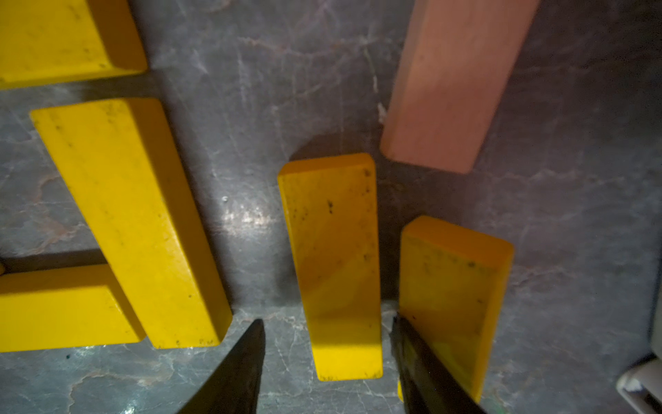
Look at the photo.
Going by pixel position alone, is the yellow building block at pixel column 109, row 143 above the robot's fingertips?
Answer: Yes.
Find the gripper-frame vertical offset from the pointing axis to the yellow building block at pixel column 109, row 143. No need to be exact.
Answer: Up by 7 cm.
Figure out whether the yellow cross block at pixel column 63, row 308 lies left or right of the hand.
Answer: Left.
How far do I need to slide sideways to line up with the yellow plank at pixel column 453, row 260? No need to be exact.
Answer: Right by 4 cm.
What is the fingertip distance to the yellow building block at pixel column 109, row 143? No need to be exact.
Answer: Approximately 10 cm.
